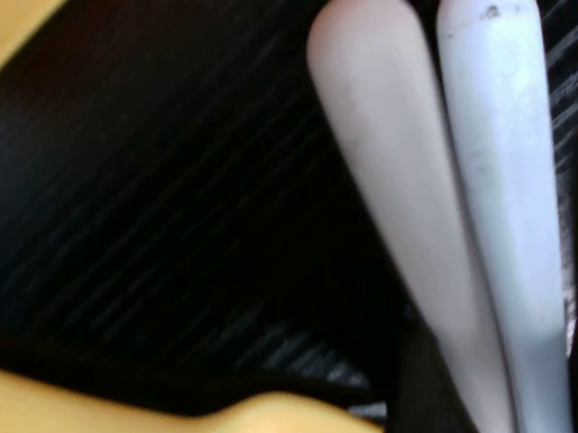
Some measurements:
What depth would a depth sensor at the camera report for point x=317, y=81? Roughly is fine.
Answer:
10 centimeters
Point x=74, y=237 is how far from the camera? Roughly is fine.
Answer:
11 centimeters
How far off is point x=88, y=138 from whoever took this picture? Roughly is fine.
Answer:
11 centimeters
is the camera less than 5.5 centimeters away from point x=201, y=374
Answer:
no
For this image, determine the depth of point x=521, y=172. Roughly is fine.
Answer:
10 centimeters
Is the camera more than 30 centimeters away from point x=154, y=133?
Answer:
no
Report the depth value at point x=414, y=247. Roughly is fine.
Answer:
11 centimeters
